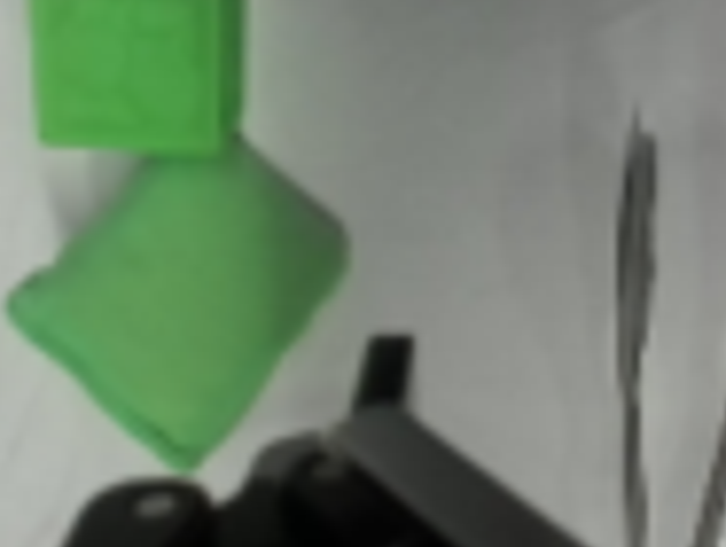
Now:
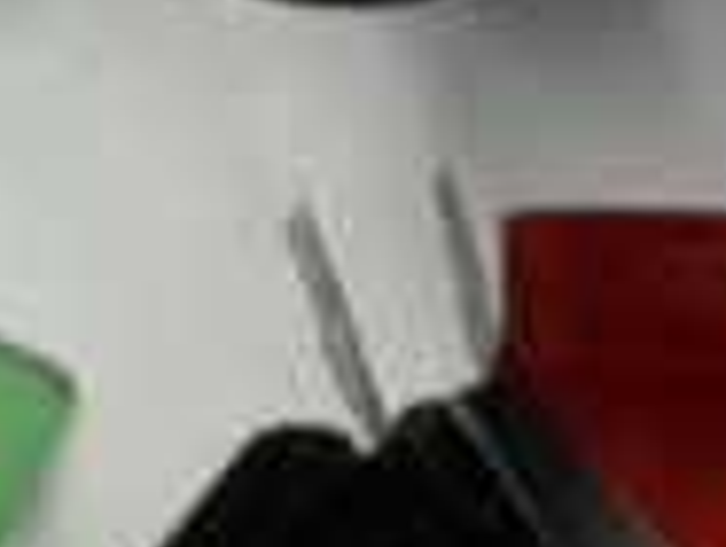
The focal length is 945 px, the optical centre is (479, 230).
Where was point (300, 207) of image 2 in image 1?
[638, 131]
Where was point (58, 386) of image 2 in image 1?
[341, 246]
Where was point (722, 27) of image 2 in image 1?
out of view
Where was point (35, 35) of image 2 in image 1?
out of view
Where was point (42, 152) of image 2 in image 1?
[416, 18]
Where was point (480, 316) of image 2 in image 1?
out of view
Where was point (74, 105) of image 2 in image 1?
out of view
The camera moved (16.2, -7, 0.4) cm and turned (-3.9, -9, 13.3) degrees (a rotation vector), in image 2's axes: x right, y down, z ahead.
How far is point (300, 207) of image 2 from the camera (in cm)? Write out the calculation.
In image 1: (638, 131)
Lens distortion: small
With the camera's turn undone = (638, 131) rotated by (3.9, 9, -13.3) degrees = (761, 7)
Parallax in x = 761 - 300 = 461 px
Pixels from centre = 761 - 479 = 282 px
Depth = (focal length * move right - pixels from centre * move ahead) / parallax = (945 * 16.2 - 282 * 0.4) / 461 = (15309 - 112.8) / 461 = 15196.2 / 461 = 33.0 cm
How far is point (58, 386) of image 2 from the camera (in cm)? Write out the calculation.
In image 1: (341, 246)
Lens distortion: small
With the camera's turn undone = (341, 246) rotated by (3.9, 9, -13.3) degrees = (489, 196)
Parallax in x = 489 - 58 = 431 px
Pixels from centre = 489 - 479 = 10 px
Depth = (focal length * move right - pixels from centre * move ahead) / parallax = (945 * 16.2 - 10 * 0.4) / 431 = (15309 - 4) / 431 = 15305 / 431 = 35.5 cm
